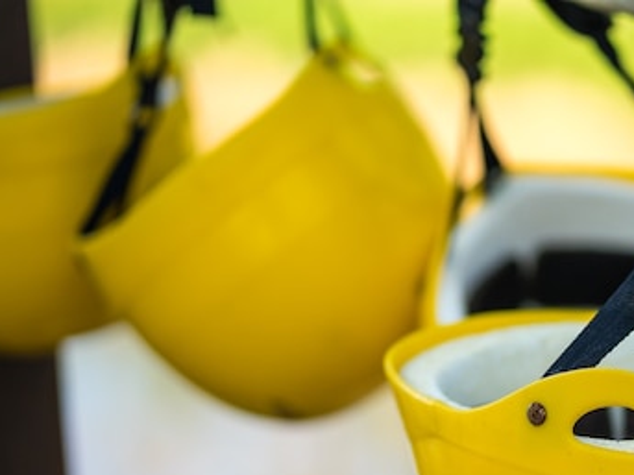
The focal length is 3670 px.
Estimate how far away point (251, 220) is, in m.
2.088
